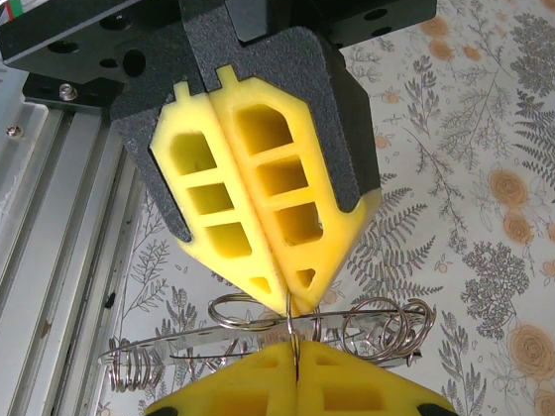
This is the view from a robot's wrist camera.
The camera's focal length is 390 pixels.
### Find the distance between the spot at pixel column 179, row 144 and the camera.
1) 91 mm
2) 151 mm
1

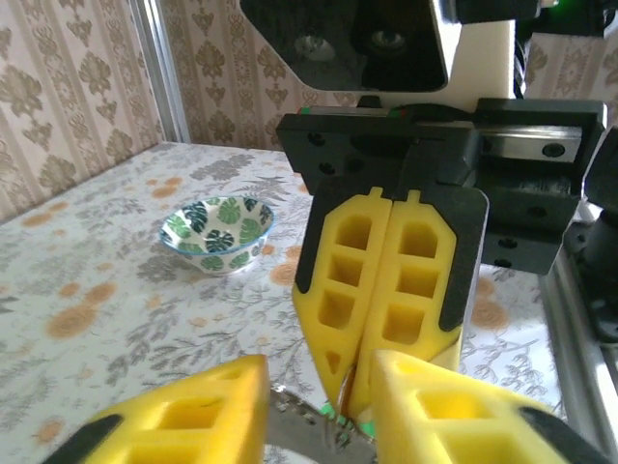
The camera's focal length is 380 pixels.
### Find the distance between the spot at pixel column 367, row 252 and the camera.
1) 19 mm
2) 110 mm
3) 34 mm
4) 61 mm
2

